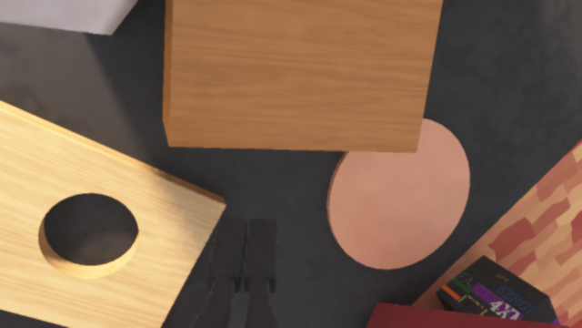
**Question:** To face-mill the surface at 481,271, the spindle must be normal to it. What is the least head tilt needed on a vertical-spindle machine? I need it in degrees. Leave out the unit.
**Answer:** 90

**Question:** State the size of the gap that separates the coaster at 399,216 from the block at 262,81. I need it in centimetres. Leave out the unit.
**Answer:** 0.5

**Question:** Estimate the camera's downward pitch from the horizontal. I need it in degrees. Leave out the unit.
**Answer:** 66

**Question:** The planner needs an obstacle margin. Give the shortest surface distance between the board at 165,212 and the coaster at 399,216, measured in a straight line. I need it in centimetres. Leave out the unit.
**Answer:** 6.5

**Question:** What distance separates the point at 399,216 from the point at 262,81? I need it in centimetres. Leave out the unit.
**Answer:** 15.4

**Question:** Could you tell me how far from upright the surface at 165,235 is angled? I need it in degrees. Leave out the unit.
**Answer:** 90

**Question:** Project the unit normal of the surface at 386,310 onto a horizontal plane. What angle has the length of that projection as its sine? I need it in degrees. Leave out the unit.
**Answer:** 90

